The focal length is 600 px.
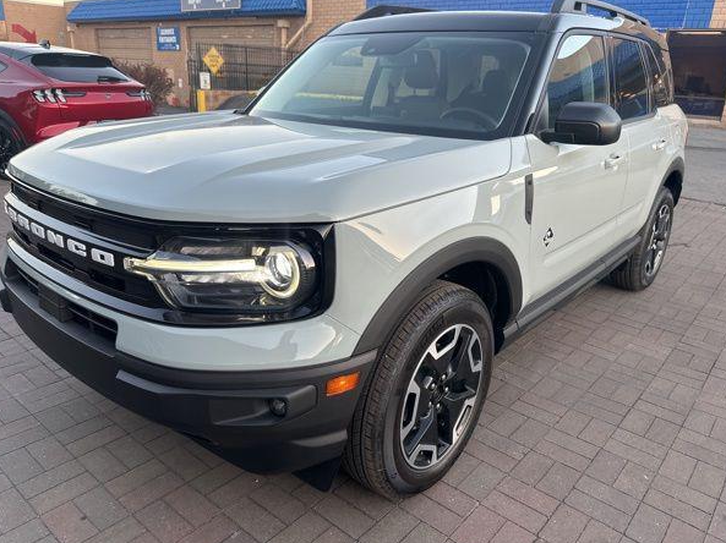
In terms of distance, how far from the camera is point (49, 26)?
33.0 metres

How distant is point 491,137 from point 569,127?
36cm

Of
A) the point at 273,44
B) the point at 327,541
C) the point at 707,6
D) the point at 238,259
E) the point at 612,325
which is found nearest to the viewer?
the point at 238,259

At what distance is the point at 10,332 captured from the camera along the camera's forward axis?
12.2 feet

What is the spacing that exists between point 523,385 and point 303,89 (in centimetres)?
214

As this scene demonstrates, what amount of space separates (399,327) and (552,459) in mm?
1212

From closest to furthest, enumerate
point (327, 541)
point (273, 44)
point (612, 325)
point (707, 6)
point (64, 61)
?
point (327, 541), point (612, 325), point (64, 61), point (707, 6), point (273, 44)

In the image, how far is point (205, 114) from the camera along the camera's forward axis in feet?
11.6

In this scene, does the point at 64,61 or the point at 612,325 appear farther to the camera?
the point at 64,61

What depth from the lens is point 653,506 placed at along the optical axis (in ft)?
8.26

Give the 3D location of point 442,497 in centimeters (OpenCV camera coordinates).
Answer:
(34, 96, 254)

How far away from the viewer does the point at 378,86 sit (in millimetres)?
3248

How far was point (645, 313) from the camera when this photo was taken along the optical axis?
4591mm

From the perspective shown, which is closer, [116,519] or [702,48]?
[116,519]

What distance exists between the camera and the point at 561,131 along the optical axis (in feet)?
8.88

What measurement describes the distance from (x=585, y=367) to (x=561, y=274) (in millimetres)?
782

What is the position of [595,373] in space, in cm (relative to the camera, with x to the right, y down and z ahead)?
(141, 62, 363)

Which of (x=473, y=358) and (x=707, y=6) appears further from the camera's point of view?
(x=707, y=6)

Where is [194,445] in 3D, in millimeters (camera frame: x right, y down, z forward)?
(-790, 815, 2791)

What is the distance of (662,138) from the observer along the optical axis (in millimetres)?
4463

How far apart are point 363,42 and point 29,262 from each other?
218 cm

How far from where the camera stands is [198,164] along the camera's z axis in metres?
2.04

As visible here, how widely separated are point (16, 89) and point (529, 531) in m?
7.42
